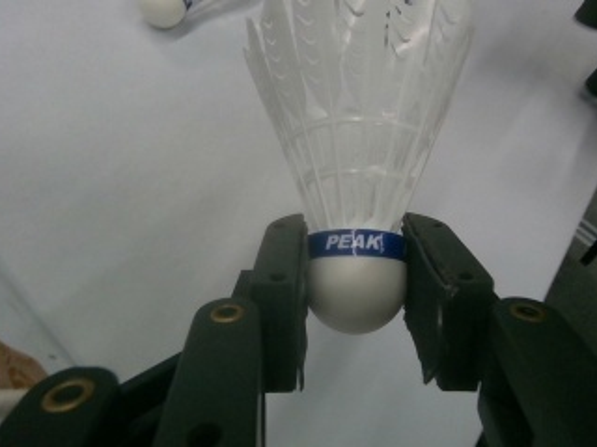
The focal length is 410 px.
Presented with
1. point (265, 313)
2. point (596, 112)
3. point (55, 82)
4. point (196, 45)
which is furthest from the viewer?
point (596, 112)

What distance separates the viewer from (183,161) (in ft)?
0.654

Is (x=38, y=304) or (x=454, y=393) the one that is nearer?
(x=38, y=304)

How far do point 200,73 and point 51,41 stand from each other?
7.5cm

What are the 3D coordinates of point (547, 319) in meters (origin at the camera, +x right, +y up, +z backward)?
(0.042, -0.016, -0.067)

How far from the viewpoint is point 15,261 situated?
16.0cm

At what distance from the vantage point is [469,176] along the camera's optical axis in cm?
24.3

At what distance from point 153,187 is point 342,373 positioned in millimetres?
118

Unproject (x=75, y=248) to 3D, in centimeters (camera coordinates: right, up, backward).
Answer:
(-9.0, -1.0, -16.8)

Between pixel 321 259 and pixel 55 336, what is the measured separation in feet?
0.393

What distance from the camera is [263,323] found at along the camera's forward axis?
0.247 feet

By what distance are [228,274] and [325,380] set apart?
6.1 centimetres

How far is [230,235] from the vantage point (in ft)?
0.612

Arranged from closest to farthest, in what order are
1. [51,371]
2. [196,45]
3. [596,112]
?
[51,371]
[196,45]
[596,112]

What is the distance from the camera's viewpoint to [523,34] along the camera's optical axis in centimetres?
33.7

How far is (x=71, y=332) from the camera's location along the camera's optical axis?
0.153 m

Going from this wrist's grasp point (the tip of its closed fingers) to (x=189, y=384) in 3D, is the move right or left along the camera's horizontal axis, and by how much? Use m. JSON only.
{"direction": "left", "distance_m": 0.029}

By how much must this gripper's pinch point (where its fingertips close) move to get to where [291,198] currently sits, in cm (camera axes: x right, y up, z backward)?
(-1.8, 2.0, -9.1)

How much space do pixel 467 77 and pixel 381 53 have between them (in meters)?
0.249

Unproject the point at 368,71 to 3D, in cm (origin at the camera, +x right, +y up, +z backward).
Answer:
(1.4, 2.9, -7.8)

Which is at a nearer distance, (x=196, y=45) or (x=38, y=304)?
(x=38, y=304)

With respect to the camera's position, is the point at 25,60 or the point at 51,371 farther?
the point at 25,60

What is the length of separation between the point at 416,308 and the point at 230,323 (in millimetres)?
40

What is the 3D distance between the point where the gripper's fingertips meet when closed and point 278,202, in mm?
94

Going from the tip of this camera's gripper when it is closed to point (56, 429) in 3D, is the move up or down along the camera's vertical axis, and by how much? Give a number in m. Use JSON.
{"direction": "down", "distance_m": 0.018}

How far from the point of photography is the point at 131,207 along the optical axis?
0.182 meters

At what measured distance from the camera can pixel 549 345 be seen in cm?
6.0
